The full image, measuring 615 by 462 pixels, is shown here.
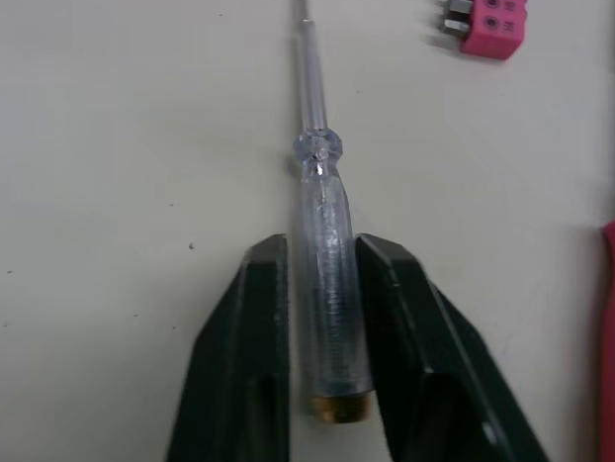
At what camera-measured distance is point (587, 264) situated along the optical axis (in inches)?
4.25

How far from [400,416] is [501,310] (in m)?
0.052

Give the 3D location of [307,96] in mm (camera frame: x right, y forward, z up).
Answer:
(0, 112, 39)

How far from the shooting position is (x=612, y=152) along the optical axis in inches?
4.73

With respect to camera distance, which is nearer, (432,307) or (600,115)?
(432,307)

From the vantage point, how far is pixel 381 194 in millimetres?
109

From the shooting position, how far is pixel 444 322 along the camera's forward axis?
6.5 centimetres

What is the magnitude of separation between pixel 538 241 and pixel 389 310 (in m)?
0.066

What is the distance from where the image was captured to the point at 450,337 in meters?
0.062

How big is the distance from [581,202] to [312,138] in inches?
3.26

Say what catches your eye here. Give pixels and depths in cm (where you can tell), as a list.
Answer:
- tester screwdriver (327, 290): 9.0 cm
- pink bit holder (485, 13): 12.3 cm
- clear screwdriver (316, 152)
- pink screwdriver (614, 339): 9.6 cm

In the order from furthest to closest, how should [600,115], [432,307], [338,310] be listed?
[600,115]
[338,310]
[432,307]

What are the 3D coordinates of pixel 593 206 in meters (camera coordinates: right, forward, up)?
(0.085, 0.114, 0.007)

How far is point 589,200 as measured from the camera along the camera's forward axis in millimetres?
114

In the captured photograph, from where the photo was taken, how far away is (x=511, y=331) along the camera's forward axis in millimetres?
102

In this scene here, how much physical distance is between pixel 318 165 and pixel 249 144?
2.2 cm

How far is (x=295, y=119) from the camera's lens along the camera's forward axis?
4.47 inches

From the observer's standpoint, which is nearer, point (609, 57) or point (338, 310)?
point (338, 310)
